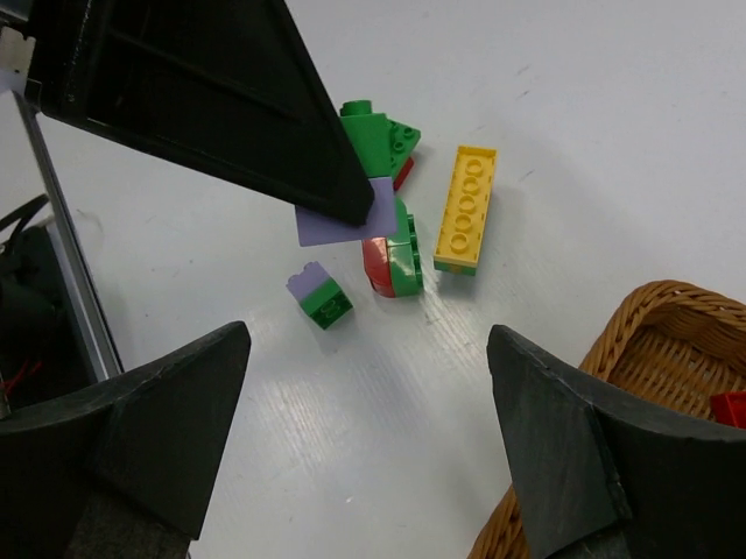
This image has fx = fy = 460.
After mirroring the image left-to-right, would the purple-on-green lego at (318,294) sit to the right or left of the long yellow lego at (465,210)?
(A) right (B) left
A
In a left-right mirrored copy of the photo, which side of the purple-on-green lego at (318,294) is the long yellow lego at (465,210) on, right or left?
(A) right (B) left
B
